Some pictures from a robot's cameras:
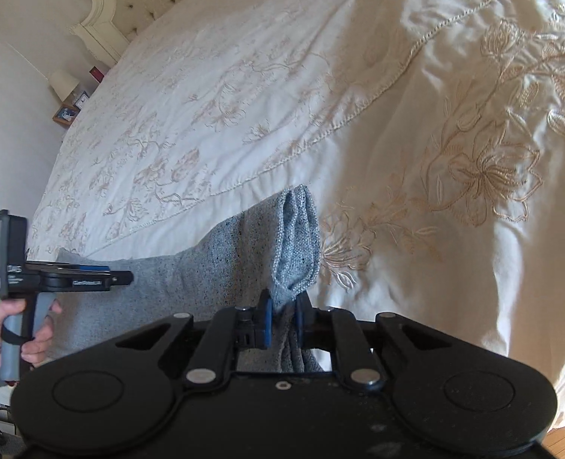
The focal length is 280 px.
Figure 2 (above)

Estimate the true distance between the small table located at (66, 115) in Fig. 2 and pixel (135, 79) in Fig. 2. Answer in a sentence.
The segment joining the small table located at (66, 115) in Fig. 2 and pixel (135, 79) in Fig. 2 has a length of 131.6 cm.
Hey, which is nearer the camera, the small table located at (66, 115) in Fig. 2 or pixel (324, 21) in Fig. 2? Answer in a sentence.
Measured from the camera, the closer of the small table located at (66, 115) in Fig. 2 and pixel (324, 21) in Fig. 2 is pixel (324, 21) in Fig. 2.
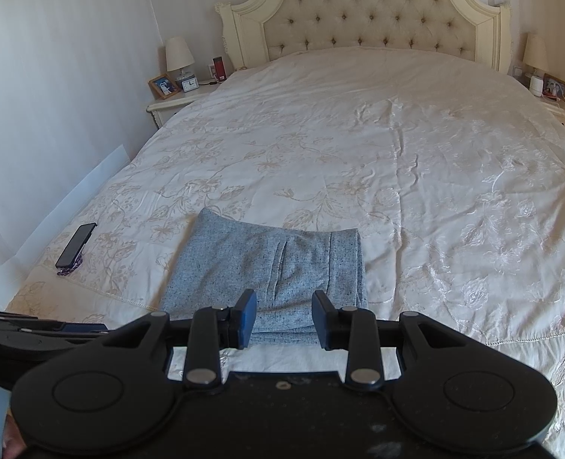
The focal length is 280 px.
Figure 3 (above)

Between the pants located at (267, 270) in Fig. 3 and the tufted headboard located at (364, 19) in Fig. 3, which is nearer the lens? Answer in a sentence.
Comparing the tufted headboard located at (364, 19) in Fig. 3 with the pants located at (267, 270) in Fig. 3, the nearer to the camera is the pants.
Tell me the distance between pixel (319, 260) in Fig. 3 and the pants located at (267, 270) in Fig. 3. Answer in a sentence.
Going straight from pixel (319, 260) in Fig. 3 to the pants located at (267, 270) in Fig. 3 covers 7.8 cm.
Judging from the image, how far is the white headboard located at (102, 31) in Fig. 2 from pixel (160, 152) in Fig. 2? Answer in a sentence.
The segment joining the white headboard located at (102, 31) in Fig. 2 and pixel (160, 152) in Fig. 2 has a length of 174.9 cm.
